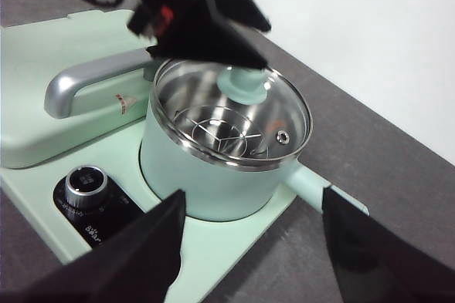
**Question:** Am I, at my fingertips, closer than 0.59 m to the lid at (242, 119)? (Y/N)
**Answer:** Y.

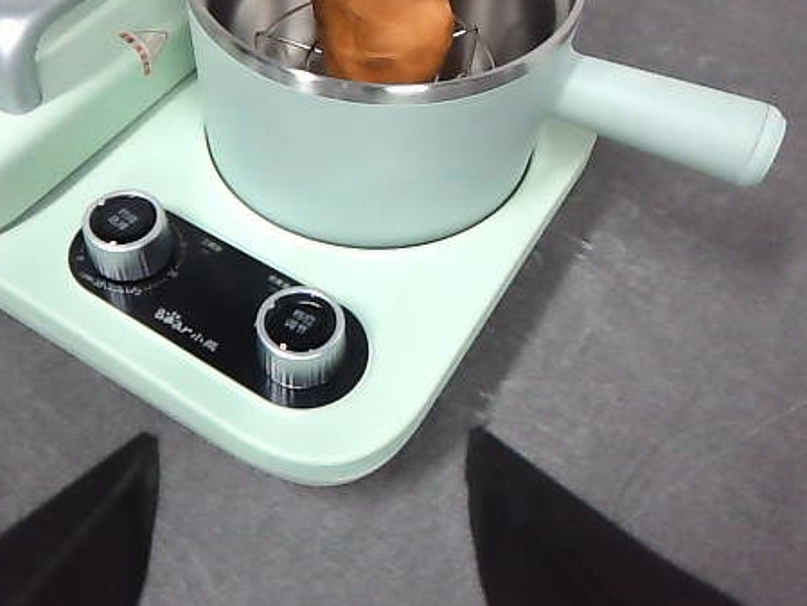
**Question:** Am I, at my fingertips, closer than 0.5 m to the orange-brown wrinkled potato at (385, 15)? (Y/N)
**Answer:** Y.

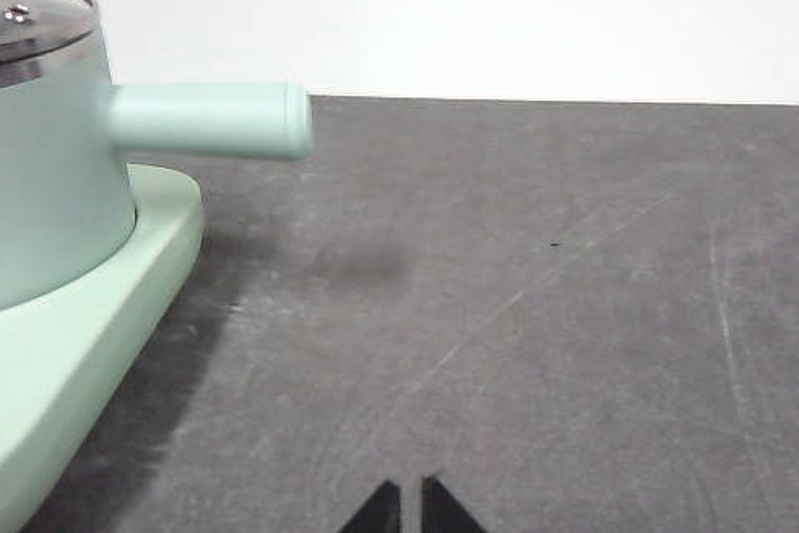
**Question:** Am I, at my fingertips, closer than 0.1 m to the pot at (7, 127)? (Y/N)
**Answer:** N.

